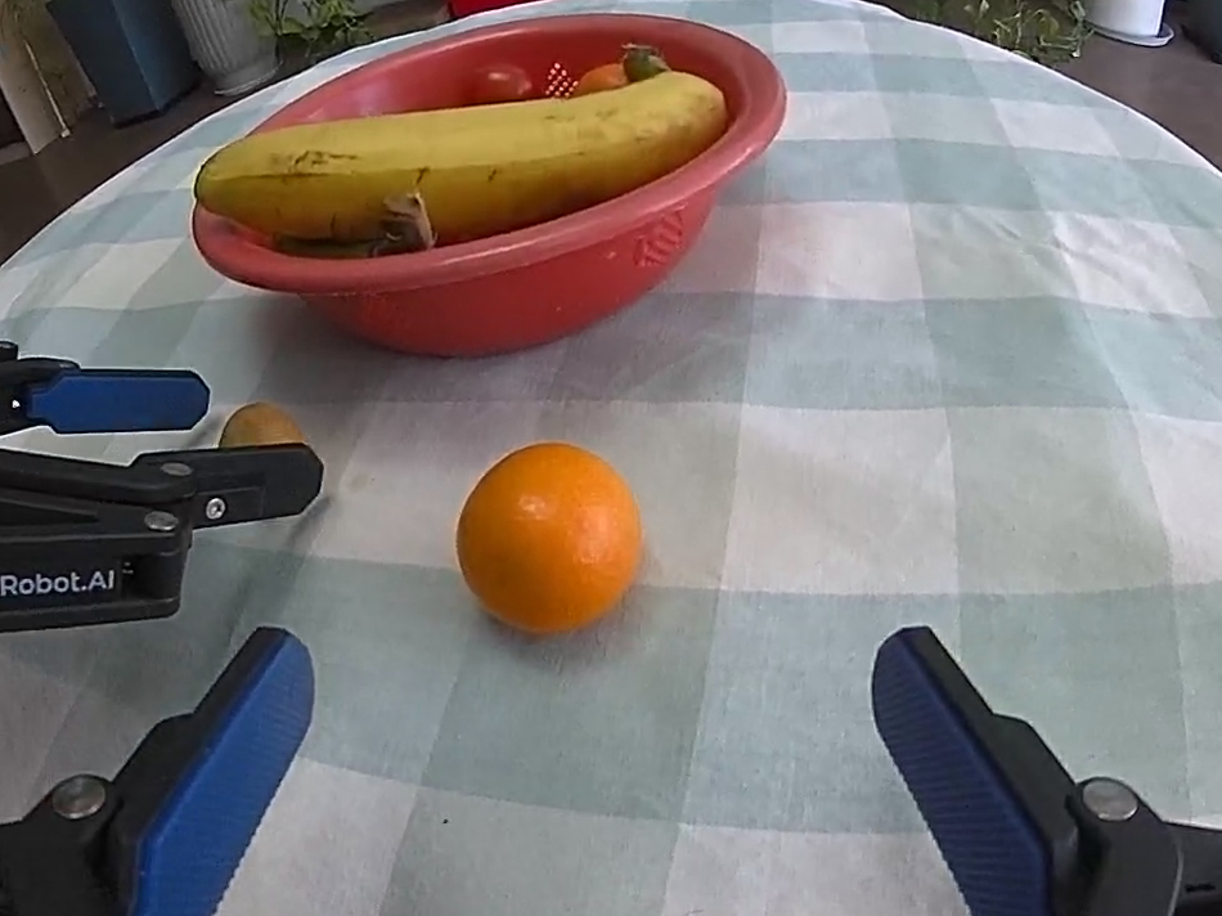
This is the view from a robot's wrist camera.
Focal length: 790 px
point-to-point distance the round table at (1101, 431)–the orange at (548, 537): 14.1 cm
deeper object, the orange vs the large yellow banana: the large yellow banana
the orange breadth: 3.8 cm
